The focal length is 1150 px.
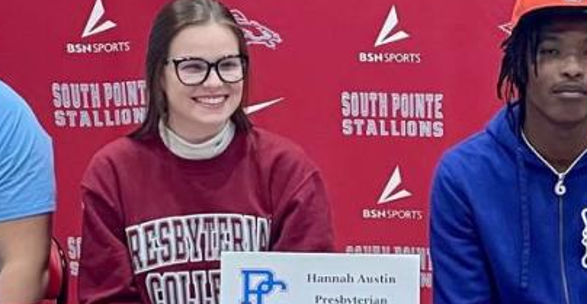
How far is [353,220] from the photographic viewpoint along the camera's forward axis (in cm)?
364

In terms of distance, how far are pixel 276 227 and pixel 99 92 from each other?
1.63m

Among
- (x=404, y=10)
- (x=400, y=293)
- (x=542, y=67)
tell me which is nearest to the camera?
(x=400, y=293)

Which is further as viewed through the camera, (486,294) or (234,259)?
(486,294)

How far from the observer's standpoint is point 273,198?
213 cm

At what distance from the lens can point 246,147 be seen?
2143 mm

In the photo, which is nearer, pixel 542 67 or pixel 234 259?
pixel 234 259

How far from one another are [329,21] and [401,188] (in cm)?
57

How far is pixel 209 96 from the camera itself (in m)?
2.08

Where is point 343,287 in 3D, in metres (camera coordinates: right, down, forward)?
(0.05, 0.13, 1.07)

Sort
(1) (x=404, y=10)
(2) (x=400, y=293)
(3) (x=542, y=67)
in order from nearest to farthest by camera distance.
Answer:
(2) (x=400, y=293)
(3) (x=542, y=67)
(1) (x=404, y=10)

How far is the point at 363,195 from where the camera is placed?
3617mm

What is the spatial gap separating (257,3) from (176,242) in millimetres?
1524

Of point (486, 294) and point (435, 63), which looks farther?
point (435, 63)

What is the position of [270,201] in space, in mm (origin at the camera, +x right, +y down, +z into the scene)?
(-41, 91, 2137)

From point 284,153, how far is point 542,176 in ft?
1.58

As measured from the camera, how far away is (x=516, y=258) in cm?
200

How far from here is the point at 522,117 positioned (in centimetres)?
207

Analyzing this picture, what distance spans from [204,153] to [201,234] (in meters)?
0.15

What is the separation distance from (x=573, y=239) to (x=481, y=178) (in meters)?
0.20

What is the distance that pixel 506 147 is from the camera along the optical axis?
2073 mm

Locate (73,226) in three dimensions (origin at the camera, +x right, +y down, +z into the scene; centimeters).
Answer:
(-69, 23, 368)

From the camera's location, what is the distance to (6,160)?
2073 mm
